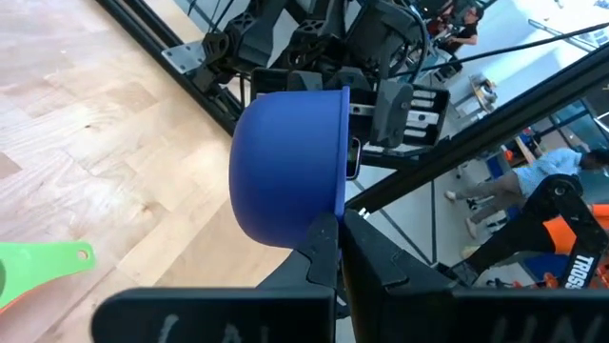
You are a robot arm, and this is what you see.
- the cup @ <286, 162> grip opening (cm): 4.5
